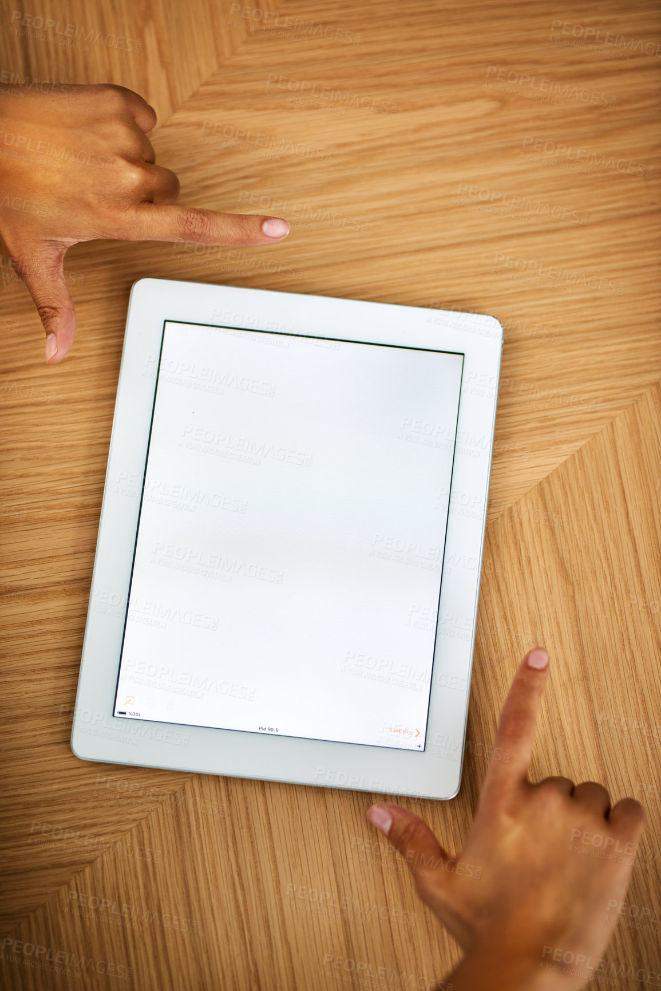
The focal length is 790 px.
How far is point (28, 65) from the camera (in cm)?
41.9
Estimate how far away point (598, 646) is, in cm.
40.9
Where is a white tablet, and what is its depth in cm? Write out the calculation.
Position in the image: (289, 540)
Edge pixels: (262, 778), (321, 298)
Size in pixels = √((321 - 262)² + (778 - 298)²) = 484 px
Real size ≈ 24.0 cm
Distance from the camera = focal length · real size / size in pixels = 790 · 24.0 / 484 = 39.2 cm
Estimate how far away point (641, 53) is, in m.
0.422
